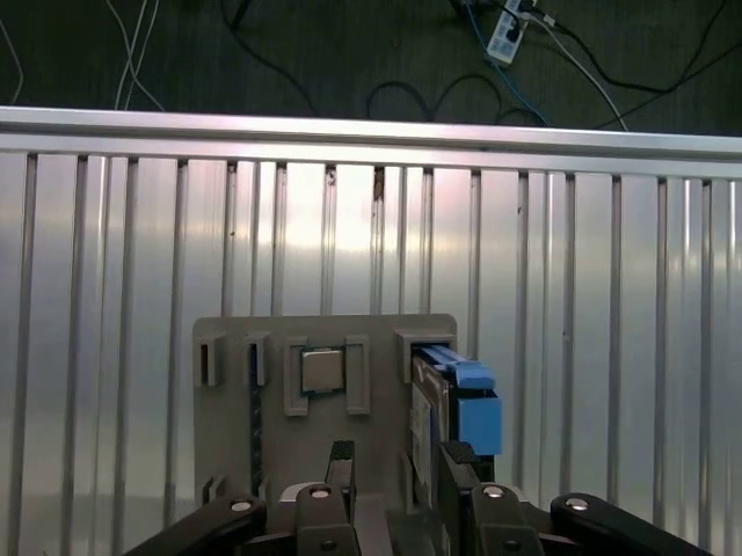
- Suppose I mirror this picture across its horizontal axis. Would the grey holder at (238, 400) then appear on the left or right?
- Left.
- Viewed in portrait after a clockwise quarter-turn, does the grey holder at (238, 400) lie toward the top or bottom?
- Top.
